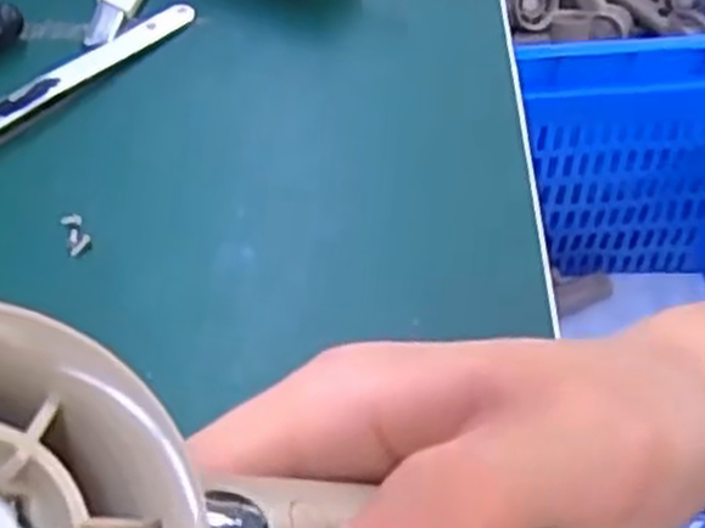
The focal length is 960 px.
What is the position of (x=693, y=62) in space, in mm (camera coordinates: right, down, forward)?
(307, -182, 882)

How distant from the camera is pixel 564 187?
0.99m

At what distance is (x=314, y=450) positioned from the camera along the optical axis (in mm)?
170

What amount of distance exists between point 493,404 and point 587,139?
805mm

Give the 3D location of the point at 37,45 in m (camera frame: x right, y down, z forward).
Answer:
(-0.111, -0.077, 0.332)

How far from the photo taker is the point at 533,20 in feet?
3.60

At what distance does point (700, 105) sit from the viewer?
0.90 m

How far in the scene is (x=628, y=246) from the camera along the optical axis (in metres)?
1.08

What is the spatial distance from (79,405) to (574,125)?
2.751ft

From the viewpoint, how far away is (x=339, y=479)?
0.17 m

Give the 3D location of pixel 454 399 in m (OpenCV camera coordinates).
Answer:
(0.018, 0.024, 0.173)

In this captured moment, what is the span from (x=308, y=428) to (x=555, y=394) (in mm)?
43

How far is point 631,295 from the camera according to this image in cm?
109.4

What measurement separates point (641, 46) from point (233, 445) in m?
0.79

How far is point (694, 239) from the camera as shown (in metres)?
1.07

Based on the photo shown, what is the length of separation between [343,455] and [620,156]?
845 millimetres

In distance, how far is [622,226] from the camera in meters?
1.05
